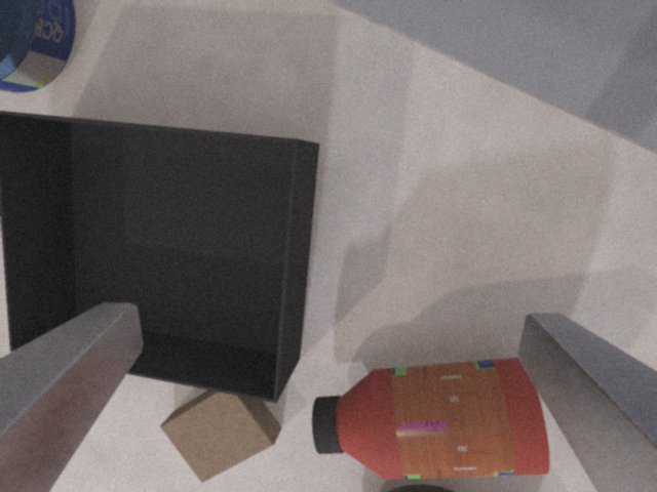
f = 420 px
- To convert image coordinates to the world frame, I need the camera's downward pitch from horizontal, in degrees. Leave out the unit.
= 75
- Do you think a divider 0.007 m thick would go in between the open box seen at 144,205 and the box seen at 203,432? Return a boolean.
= true
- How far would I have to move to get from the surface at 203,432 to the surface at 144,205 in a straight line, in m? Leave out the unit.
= 0.146
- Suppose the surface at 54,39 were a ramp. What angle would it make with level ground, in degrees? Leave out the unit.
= 90
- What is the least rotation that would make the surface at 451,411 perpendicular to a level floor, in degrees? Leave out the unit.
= 52
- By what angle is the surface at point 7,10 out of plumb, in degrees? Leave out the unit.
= 90
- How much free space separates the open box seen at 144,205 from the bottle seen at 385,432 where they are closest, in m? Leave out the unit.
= 0.018
